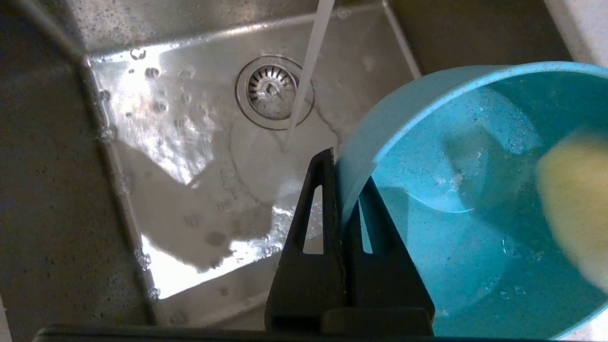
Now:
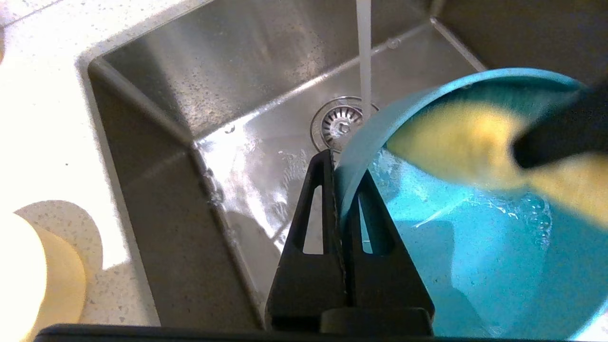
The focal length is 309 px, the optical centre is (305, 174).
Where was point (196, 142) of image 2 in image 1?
[90, 60]
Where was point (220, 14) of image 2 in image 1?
out of view
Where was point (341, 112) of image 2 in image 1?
[272, 71]
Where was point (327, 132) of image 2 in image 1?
[253, 89]
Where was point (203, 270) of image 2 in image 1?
[77, 224]
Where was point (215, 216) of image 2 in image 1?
[104, 157]
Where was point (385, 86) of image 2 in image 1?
[324, 57]
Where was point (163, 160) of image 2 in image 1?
[35, 75]
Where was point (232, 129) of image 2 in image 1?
[142, 56]
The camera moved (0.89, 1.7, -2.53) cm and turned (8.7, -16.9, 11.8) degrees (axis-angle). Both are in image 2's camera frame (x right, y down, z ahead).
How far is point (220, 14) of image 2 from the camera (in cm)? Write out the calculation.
Match in image 1: out of view, so can't triangulate
Depth ~ 34.8 cm
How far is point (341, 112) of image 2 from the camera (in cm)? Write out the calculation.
Match in image 1: (272, 71)
Lens distortion: small
Corrected for the turn = (272, 71) rotated by (-8.7, 16.9, -11.8) degrees = (348, 120)
Parallax in y = 120 - 112 = 8 px, too small to triangulate
Depth ~ 50.3 cm
